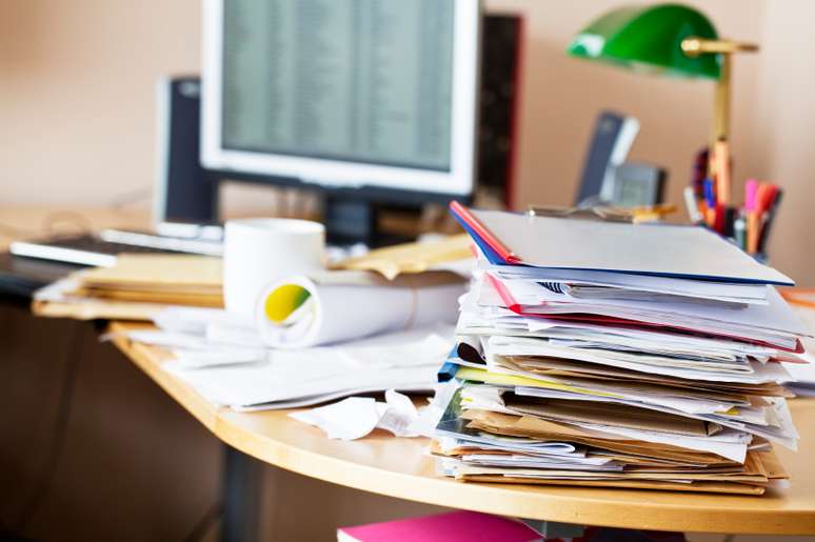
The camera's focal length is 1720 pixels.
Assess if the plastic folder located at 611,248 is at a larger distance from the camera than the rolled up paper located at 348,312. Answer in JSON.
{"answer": false}
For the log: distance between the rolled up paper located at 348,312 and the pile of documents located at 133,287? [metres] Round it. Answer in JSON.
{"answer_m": 0.3}
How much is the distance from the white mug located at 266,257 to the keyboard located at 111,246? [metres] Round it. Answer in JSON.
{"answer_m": 0.5}
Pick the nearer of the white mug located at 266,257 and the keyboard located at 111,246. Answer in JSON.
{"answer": "white mug"}
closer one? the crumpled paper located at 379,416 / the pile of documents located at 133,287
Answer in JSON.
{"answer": "crumpled paper"}
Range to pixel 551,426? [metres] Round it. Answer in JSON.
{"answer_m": 1.5}
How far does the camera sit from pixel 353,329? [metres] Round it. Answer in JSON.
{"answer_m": 1.8}
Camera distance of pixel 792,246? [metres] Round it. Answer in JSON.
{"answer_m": 2.6}
